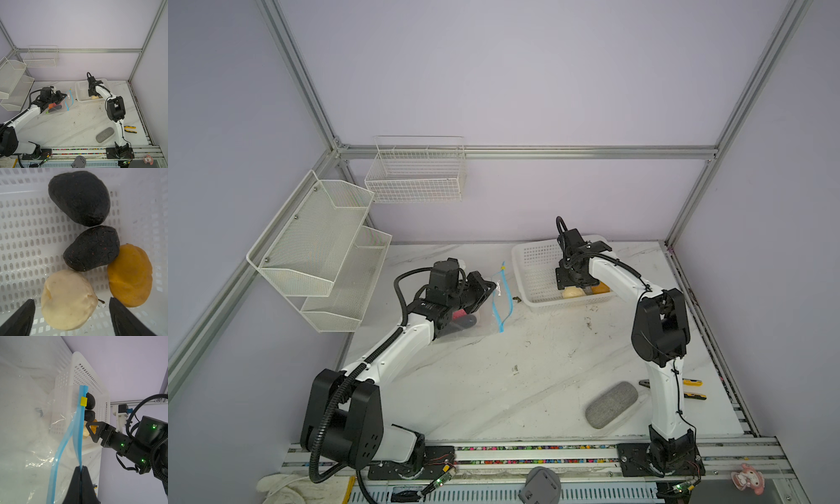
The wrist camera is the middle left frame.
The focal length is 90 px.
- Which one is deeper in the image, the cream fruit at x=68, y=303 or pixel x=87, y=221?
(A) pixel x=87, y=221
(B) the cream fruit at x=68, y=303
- (A) pixel x=87, y=221
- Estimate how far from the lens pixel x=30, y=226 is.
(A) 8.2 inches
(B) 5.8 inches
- (B) 5.8 inches
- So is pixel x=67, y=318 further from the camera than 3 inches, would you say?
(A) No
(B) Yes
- (B) Yes
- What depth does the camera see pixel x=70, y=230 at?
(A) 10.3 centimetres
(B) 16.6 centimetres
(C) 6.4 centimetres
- (B) 16.6 centimetres
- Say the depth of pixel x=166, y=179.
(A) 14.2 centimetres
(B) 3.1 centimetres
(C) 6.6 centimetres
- (A) 14.2 centimetres
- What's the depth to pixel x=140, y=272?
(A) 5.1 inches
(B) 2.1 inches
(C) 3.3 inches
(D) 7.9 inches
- (A) 5.1 inches
